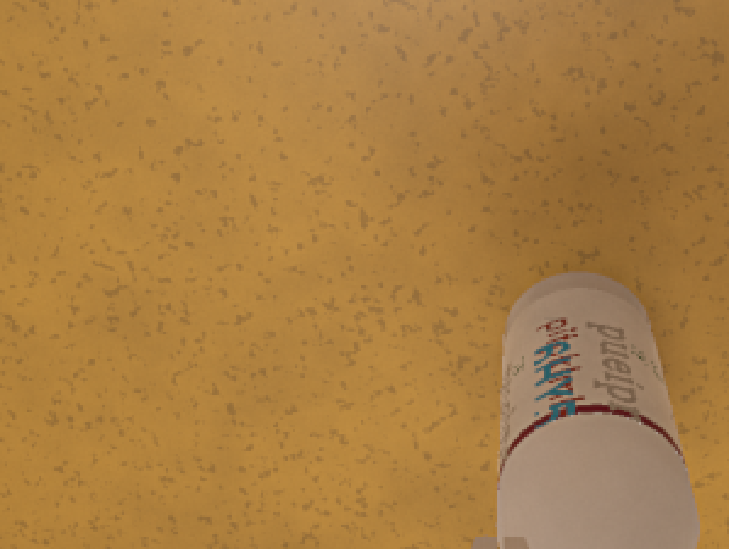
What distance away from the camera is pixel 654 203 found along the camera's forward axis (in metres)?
0.372

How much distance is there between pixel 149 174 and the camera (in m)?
0.398

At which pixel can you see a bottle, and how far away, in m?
[596,479], 0.277 m

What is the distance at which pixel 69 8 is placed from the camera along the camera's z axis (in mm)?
375

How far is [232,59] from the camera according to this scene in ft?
1.226

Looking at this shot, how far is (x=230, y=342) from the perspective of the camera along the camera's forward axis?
42.5cm

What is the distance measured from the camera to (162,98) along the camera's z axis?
15.13 inches
